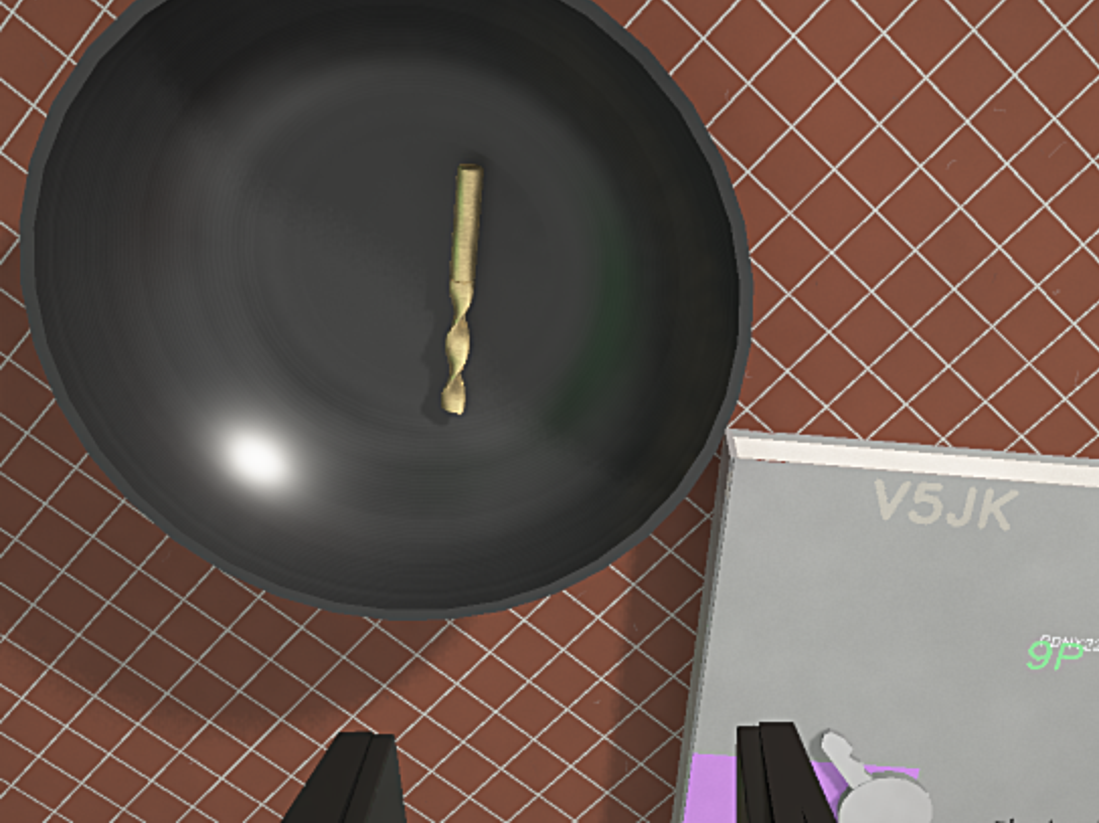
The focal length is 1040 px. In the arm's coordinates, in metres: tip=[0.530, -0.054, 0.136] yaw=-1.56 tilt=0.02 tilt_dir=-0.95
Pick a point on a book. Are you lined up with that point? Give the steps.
Book: at (966, 621)
Spot straight below the gripper: (605, 301)
Gap right in the picture ≈ 0.095 m
Gap up in the picture ≈ -0.092 m
Picture right, in the arm's axes = (cos(yaw), sin(yaw)) = (cos(-1.56), sin(-1.56)) = (0.011, -1.000)
Picture up, in the arm's axes = (-sin(yaw), cos(yaw)) = (1.000, 0.011)
Move = gap right × picture right + gap up × picture up = 0.095 × (0.011, -1.000) + (-0.092) × (1.000, 0.011) = (-0.091, -0.096) m
New position = tip + move = (0.530, -0.054) + (-0.091, -0.096) = (0.439, -0.150) m
Distance to move = √((-0.091)² + (-0.096)²) = 0.132 m
Lined up (within 0.02 m)? 0.132 ≥ 0.02, so no
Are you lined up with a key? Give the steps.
Key: at (875, 789)
Spot straight below the gripper: (605, 301)
Gap right in the picture ≈ 0.072 m
Gap up in the picture ≈ -0.147 m
Picture right, in the arm's axes = (cos(yaw), sin(yaw)) = (cos(-1.56), sin(-1.56)) = (0.011, -1.000)
Picture up, in the arm's axes = (-sin(yaw), cos(yaw)) = (1.000, 0.011)
Move = gap right × picture right + gap up × picture up = 0.072 × (0.011, -1.000) + (-0.147) × (1.000, 0.011) = (-0.146, -0.074) m
New position = tip + move = (0.530, -0.054) + (-0.146, -0.074) = (0.384, -0.128) m
Distance to move = √((-0.146)² + (-0.074)²) = 0.164 m
Lined up (within 0.02 m)? 0.164 ≥ 0.02, so no
